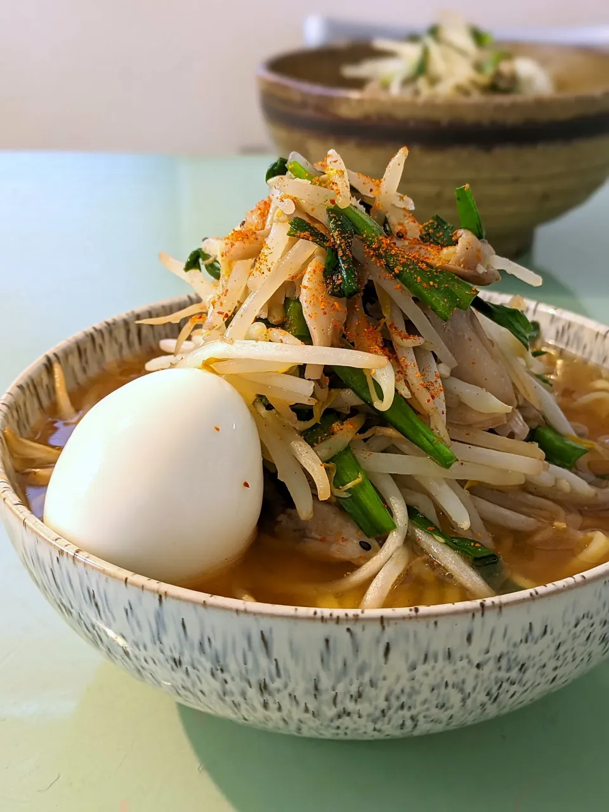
distance from camera to the green chive at pixel <399, 417>: 11 in
the shredded vegetable topping at pixel <449, 65> real-world length: 4 in
the boiled egg width across: 2 in
sensor-to-shredded vegetable topping at pixel <449, 65> distance: 24 in
